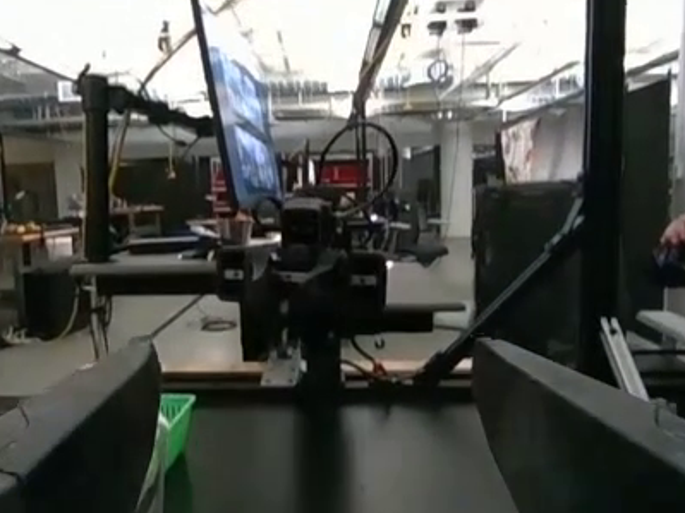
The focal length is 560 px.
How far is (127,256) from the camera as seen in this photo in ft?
4.16

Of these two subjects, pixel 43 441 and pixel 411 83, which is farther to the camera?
pixel 411 83

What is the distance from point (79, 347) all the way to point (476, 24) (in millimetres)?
4273

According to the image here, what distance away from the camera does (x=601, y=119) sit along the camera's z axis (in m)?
0.74

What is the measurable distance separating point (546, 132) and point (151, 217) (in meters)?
3.40

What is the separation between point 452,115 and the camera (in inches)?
203.09

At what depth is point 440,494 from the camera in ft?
1.70

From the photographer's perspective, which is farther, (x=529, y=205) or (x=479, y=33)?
(x=479, y=33)

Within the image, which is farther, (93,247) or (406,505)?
(93,247)

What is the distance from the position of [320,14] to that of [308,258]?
15.198 ft

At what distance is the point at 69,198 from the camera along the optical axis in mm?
5102

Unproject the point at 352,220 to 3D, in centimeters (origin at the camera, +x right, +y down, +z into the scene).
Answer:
(1.0, -4.3, 67.3)

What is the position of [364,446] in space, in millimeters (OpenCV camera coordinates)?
(23, 210, 617)

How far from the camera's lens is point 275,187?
1.59 metres

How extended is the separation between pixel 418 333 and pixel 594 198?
49.0 centimetres

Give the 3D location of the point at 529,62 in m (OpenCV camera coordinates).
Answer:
(1.589, -1.674, 5.052)

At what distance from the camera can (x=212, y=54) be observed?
1152 millimetres

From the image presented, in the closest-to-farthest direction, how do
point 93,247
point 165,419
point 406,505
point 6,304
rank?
point 406,505 → point 165,419 → point 93,247 → point 6,304

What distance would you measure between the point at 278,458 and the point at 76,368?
3.52 m

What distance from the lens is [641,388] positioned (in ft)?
2.32

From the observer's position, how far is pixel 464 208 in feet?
16.46

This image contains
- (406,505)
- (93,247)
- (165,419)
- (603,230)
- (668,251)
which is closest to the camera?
(406,505)

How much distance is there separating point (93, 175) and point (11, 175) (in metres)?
4.58
